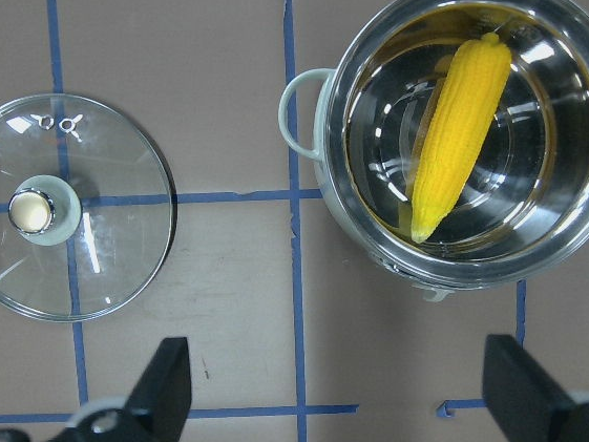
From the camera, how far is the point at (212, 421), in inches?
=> The point at (212, 421) sits about 20.1in away.
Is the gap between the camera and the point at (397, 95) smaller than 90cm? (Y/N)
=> Y
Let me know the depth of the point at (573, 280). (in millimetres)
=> I'd estimate 513mm.
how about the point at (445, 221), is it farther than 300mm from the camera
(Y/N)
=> Y
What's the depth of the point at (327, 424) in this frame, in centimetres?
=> I'd estimate 51.1cm.
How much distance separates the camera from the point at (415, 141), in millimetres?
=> Roughly 472mm.
